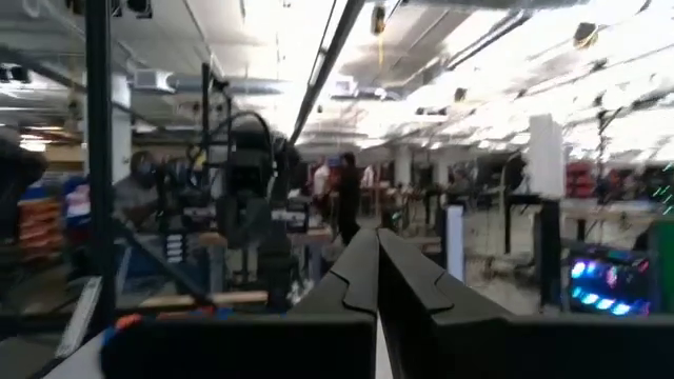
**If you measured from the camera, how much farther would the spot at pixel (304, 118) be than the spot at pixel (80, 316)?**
13.9 feet.

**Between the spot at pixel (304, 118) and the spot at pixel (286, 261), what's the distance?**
14.2 feet.

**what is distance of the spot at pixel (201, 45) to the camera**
13.9 feet.

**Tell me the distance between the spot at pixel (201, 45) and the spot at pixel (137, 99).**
4.0 feet.

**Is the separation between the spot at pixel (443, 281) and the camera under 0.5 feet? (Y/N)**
Y.

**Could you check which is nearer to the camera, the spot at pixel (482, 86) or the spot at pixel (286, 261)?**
The spot at pixel (286, 261).

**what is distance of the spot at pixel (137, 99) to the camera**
15.1 feet.

